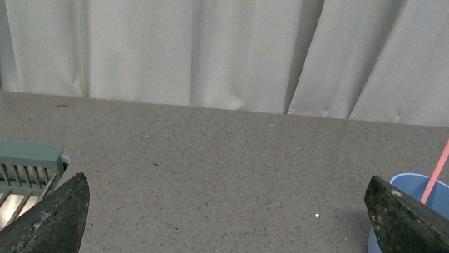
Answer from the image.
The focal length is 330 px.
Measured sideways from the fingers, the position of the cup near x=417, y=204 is 2 in right.
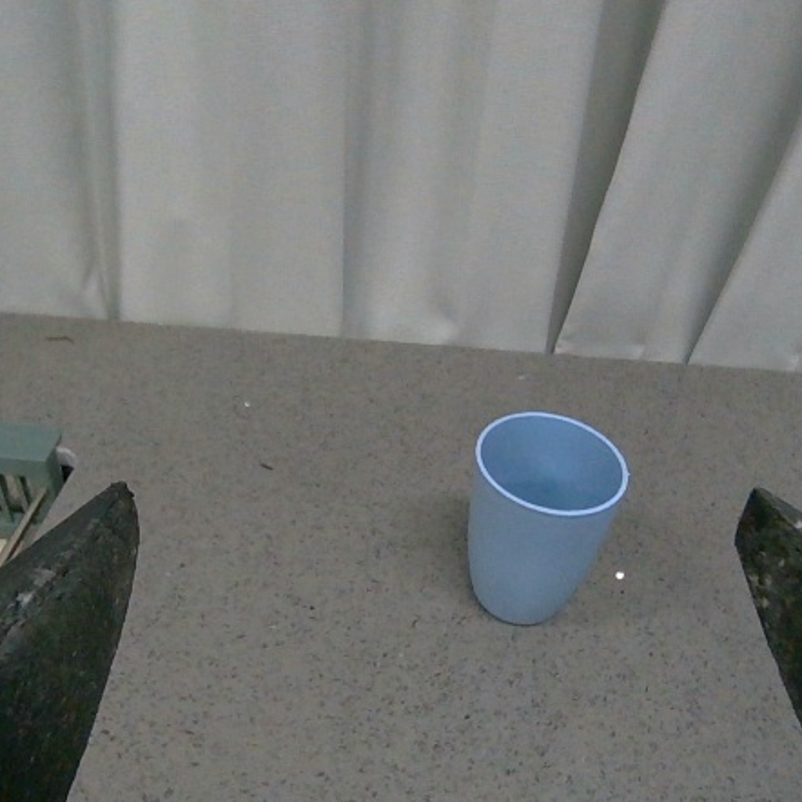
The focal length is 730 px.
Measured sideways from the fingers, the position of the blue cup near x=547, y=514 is 3 in right.
